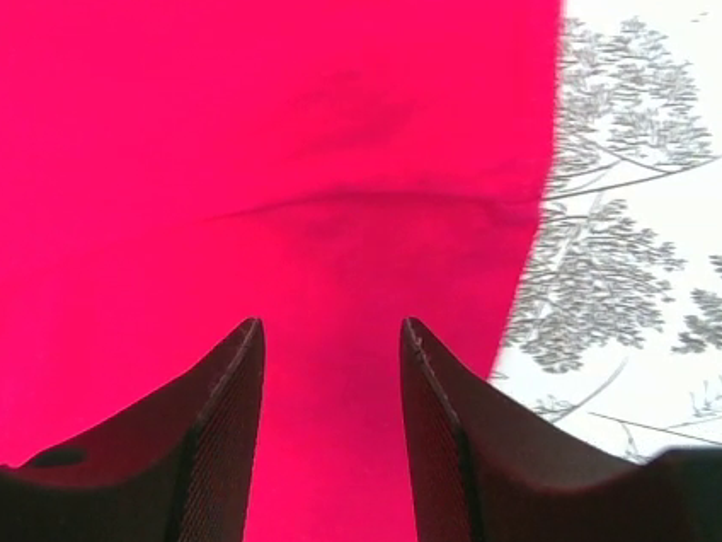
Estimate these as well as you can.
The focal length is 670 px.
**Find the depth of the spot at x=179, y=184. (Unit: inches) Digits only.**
7.9

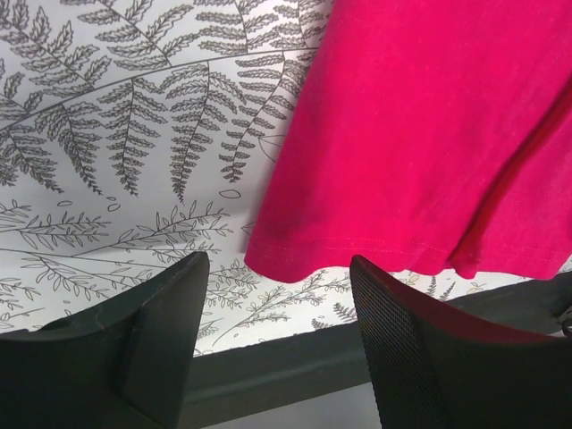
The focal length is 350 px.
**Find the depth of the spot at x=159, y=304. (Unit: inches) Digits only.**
3.6

